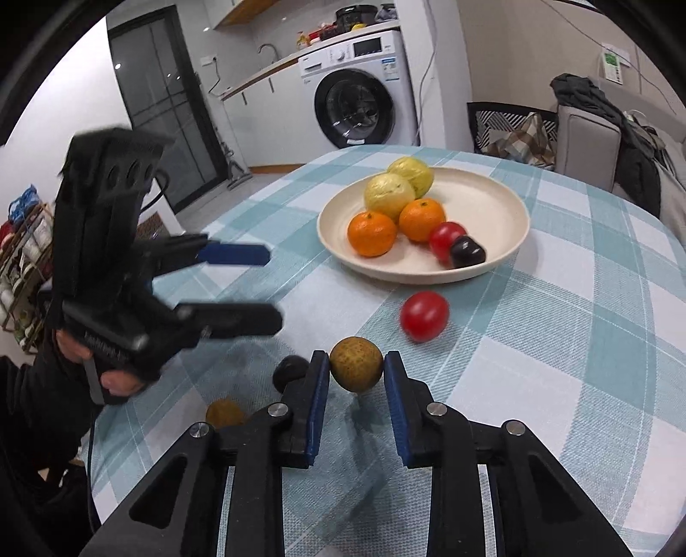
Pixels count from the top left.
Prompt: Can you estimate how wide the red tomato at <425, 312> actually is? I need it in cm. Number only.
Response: 3.0

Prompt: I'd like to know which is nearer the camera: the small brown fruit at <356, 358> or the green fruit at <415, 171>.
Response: small brown fruit

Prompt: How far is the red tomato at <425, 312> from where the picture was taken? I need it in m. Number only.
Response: 0.145

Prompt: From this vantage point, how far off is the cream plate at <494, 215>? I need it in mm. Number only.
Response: 225

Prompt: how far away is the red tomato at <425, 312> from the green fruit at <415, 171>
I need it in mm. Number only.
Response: 171

